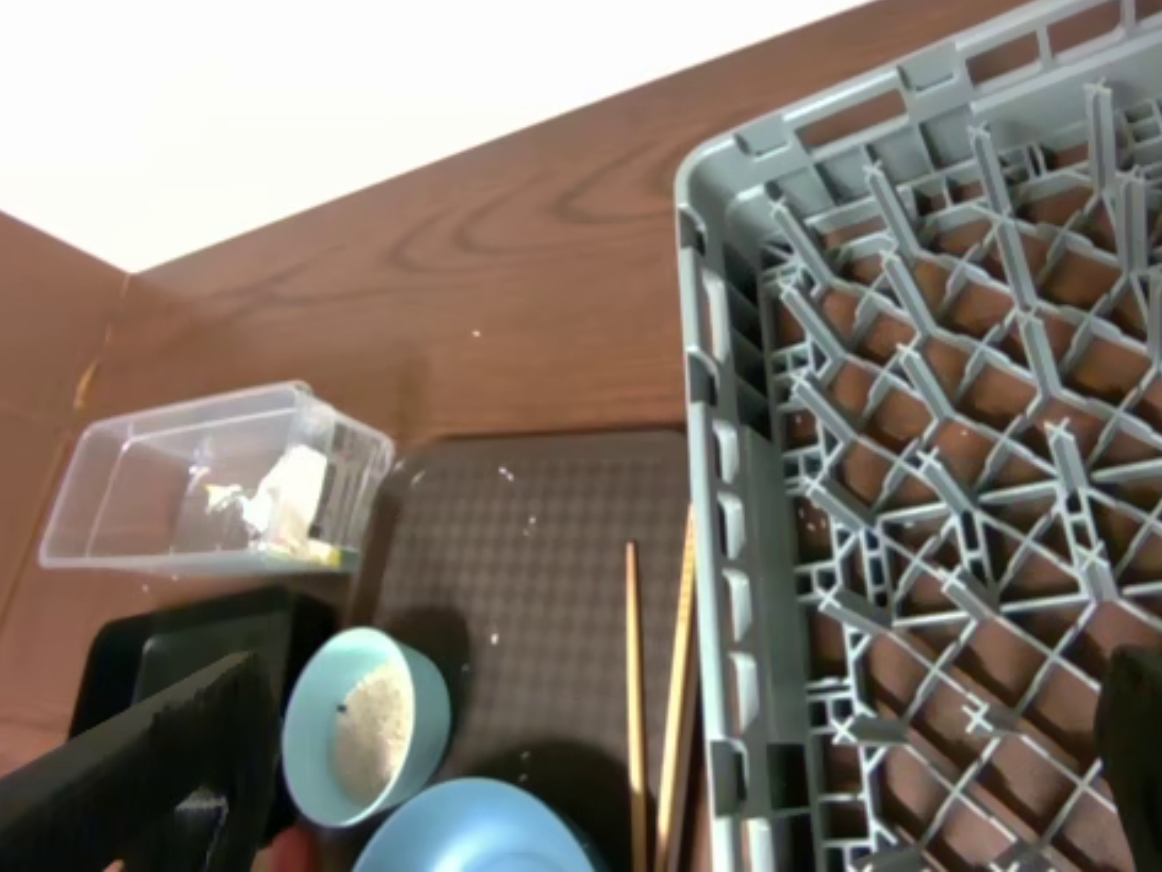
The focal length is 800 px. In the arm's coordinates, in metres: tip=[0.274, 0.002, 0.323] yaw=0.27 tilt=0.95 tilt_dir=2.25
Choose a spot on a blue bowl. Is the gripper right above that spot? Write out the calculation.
Blue bowl: pixel (480, 826)
Where the gripper would land: (1039, 762)
Gap right in the picture: about -0.314 m
Gap up in the picture: about -0.037 m
Picture right, in the arm's axes = (cos(yaw), sin(yaw)) = (cos(0.27), sin(0.27)) = (0.964, 0.267)
Picture up, in the arm's axes = (-sin(yaw), cos(yaw)) = (-0.267, 0.964)
Move = gap right * picture right + gap up * picture up = -0.314 * (0.964, 0.267) + (-0.037) * (-0.267, 0.964) = (-0.293, -0.120) m
Goal = tip + move = (0.274, 0.002) + (-0.293, -0.120) = (-0.019, -0.118) m
Distance to move = sqrt((-0.293)^2 + (-0.120)^2) = 0.317 m
Lined up (within 0.02 m)? 0.317 >= 0.02, so no
